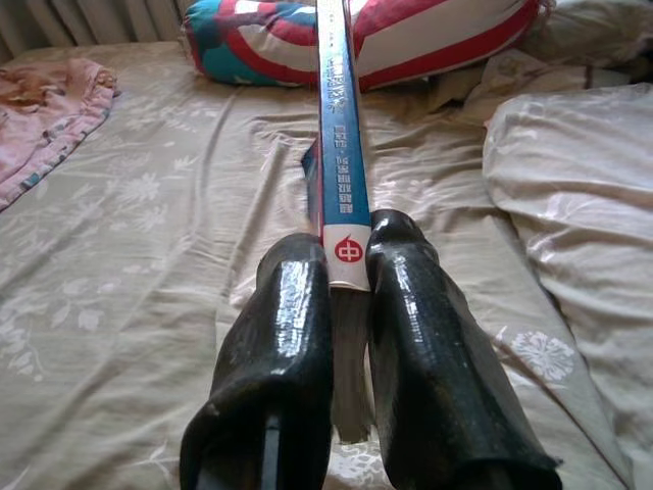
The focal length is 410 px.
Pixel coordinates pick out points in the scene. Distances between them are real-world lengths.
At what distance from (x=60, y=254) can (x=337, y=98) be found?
2.227 feet

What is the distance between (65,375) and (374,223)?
0.522 meters

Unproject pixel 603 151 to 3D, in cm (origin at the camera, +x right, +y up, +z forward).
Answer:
(37.6, 12.1, 54.3)

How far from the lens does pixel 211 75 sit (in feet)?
3.684

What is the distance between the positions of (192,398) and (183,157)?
1.848ft

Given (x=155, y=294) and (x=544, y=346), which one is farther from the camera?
(x=155, y=294)

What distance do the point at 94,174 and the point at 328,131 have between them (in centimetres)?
86.9

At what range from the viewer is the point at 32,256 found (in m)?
0.649

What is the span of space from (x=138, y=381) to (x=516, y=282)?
1.558ft

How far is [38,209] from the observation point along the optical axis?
75.3cm

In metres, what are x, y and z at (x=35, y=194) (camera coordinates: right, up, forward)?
(-0.564, 0.092, 0.795)

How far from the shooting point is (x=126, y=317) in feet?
1.752

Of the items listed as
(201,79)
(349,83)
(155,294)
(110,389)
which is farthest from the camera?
(201,79)

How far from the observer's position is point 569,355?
0.429m

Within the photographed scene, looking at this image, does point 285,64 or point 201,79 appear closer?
point 285,64

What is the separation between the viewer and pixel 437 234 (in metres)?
0.622

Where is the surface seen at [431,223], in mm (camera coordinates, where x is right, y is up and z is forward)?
(167, 29, 636)

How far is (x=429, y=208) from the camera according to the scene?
26.08 inches

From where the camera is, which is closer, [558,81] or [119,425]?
[119,425]

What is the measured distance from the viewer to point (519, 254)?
1.831 feet

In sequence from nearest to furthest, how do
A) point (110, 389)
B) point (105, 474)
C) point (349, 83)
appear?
point (349, 83)
point (105, 474)
point (110, 389)

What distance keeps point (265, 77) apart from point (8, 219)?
649 mm

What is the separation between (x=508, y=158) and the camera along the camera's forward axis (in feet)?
2.067
